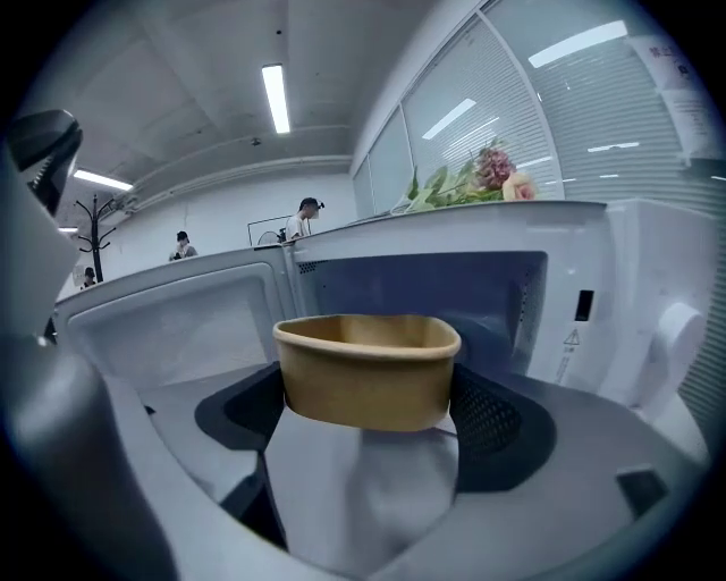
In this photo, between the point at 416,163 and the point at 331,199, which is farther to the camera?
the point at 331,199

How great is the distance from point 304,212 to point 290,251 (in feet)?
7.189

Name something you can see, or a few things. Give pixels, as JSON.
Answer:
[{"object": "microwave", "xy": [640, 301]}, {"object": "tan paper food container", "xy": [365, 361]}]

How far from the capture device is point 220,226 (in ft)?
10.924

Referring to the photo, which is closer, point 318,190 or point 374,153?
point 374,153

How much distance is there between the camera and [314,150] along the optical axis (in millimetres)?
3329

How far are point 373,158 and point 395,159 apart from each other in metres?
0.784

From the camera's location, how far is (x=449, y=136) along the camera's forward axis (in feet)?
3.116

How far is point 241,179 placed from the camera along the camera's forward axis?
3.230 meters

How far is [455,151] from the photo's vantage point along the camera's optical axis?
95.9 centimetres

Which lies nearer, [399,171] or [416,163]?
[416,163]

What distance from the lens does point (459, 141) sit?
0.888 m

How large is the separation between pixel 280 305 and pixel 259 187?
4577 mm

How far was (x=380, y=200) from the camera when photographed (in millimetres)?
2470

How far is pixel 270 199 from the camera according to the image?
11.487 feet

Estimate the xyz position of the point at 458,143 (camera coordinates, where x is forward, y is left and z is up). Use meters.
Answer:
(0.905, -0.670, 1.015)

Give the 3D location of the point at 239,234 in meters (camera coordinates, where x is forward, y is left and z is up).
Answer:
(3.481, 2.958, 1.265)

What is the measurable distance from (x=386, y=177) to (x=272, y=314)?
2433 mm
